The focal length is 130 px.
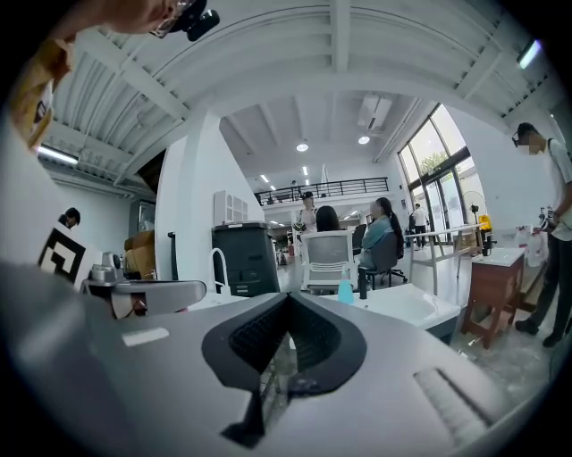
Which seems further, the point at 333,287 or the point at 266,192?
the point at 266,192

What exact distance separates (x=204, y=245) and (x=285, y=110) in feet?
17.841

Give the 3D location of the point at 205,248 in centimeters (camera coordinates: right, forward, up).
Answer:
(-71.0, 104.6, -18.8)

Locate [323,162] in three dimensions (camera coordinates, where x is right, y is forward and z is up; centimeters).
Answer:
(172.9, 594.4, 309.3)

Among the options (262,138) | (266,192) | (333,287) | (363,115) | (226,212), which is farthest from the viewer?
(266,192)

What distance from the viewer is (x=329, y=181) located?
612.9cm

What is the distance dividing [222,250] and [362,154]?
712.6cm

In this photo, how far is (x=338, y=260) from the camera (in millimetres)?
1166

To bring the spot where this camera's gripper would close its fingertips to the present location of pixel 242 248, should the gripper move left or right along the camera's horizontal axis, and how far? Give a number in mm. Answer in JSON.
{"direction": "left", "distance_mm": 399}

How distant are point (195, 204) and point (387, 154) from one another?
7.156m

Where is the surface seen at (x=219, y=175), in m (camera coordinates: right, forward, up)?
(-1.492, 2.659, 1.126)

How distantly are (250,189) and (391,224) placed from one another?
4027mm

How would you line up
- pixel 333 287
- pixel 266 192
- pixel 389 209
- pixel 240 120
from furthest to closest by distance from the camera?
pixel 266 192
pixel 240 120
pixel 389 209
pixel 333 287

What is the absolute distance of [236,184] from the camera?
10.920ft

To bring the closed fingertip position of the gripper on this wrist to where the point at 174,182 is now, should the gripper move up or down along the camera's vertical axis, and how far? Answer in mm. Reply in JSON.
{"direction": "up", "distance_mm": 701}

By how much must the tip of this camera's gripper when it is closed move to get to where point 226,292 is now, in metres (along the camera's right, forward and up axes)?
(-0.337, 0.571, -0.317)

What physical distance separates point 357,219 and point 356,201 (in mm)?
1532

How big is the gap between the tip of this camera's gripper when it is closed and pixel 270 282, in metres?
1.179

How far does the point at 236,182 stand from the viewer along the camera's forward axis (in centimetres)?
334.9

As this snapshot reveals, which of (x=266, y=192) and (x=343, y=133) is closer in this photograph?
(x=343, y=133)

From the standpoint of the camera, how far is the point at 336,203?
572.5 centimetres

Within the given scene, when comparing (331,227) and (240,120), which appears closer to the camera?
(331,227)

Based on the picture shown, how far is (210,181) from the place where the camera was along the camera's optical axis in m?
1.165

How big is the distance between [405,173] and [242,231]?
6.477m

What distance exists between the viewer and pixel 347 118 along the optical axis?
13.435 ft

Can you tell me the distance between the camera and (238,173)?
3.539 metres

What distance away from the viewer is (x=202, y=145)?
3.385 feet
